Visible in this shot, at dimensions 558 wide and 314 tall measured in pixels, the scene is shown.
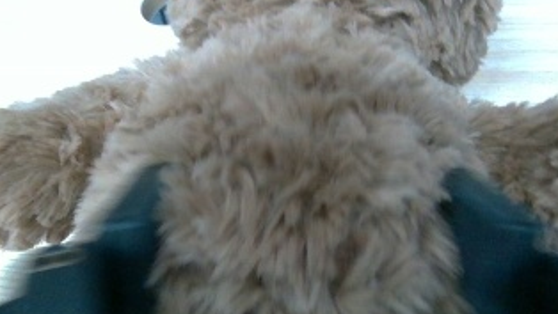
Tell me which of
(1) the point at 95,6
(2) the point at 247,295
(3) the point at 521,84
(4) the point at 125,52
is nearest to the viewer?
(2) the point at 247,295

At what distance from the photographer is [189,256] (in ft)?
0.219

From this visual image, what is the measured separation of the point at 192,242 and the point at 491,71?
0.662ft

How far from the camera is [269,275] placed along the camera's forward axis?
0.064 metres

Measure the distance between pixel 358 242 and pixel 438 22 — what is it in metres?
0.126

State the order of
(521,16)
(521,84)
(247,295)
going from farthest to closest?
(521,16), (521,84), (247,295)

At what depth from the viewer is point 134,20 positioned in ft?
0.897

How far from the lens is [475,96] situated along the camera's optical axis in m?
0.205

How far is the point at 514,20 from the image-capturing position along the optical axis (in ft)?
0.742

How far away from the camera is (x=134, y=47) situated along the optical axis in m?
0.260

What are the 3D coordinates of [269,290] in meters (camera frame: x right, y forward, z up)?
(-0.002, 0.063, -0.022)

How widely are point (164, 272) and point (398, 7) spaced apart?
0.129 metres

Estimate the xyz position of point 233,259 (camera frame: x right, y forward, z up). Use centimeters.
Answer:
(-0.8, 6.5, -1.8)

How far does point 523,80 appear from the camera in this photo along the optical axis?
206 millimetres

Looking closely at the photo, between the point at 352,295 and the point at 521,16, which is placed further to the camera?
the point at 521,16

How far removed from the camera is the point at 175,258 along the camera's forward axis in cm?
6.7

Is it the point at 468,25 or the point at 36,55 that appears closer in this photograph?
the point at 468,25

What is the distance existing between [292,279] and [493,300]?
0.037m

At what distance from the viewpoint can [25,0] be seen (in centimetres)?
30.6

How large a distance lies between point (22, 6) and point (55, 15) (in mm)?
40

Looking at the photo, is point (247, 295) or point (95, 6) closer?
point (247, 295)

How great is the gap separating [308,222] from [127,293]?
0.034 metres

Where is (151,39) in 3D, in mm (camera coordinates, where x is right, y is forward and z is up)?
(-87, 260, 80)
